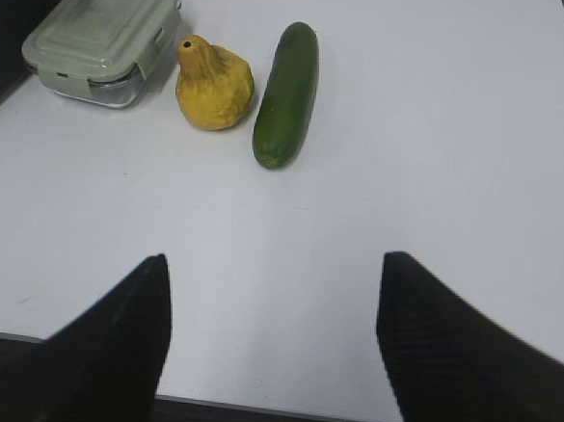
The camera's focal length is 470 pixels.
is the surface at 28,265 further away than 60 centimeters from cam
Answer yes or no.
No
Need depth of the sage-lidded lunch box from the camera. It may not be in the frame, in which case answer NOT_FOUND.
40.0 centimeters
what is distance of the yellow-orange pear to the camera
It may not be in the frame, in which case answer NOT_FOUND.
38.0 centimeters
What is the distance between the camera and the surface at 477,214?
38.4 centimeters
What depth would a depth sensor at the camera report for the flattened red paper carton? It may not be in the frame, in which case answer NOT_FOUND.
NOT_FOUND
How far does the surface at 435,216 sit from the dark green cucumber located at 286,92? It may not be in the frame, in which case answer NOT_FOUND.
16.0 centimeters
